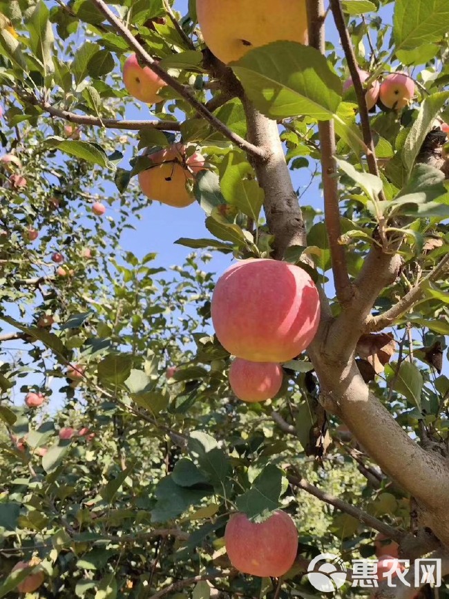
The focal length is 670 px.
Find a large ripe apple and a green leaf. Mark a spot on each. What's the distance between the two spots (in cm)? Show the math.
Large ripe apple: at (264, 309), depth: about 53.0 cm
Green leaf: at (289, 81), depth: about 43.1 cm
Difference across the image: about 14.8 cm
Depth difference = 53.0 - 43.1 = 9.9 cm
Distance = sqrt(difference across the image^2 + depth difference^2) = sqrt(14.8^2 + 9.9^2) = 17.8 cm
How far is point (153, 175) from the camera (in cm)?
77.3
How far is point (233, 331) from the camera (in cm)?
53.6
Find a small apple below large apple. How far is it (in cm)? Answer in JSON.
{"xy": [262, 544], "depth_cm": 69.6}
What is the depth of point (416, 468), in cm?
57.5
